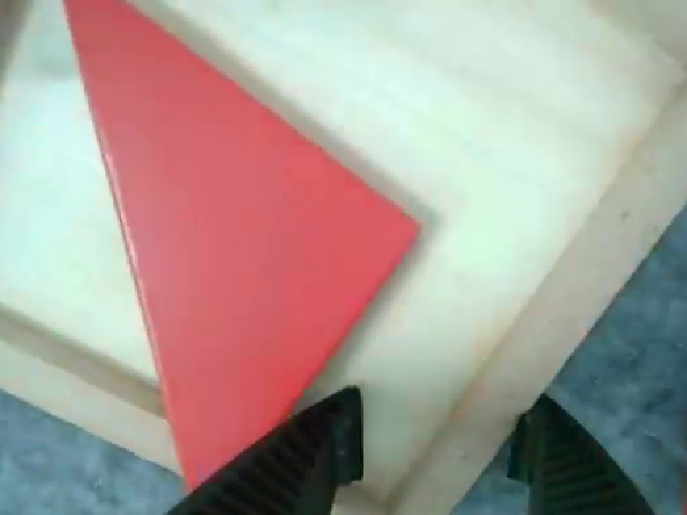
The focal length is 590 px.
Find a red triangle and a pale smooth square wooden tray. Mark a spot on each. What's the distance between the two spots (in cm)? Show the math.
Red triangle: pixel (263, 248), depth ≈ 10.9 cm
Pale smooth square wooden tray: pixel (543, 132), depth ≈ 10.8 cm
Offset in the image plane ≈ 5.5 cm
Depth offset = 10.9 - 10.8 = 0.1 cm
Total distance = √(offset in the image plane² + depth offset²) = √(5.5² + 0.1²) = 5.5 cm
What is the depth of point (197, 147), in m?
0.103
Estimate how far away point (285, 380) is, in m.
0.116
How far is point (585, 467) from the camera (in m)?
0.100
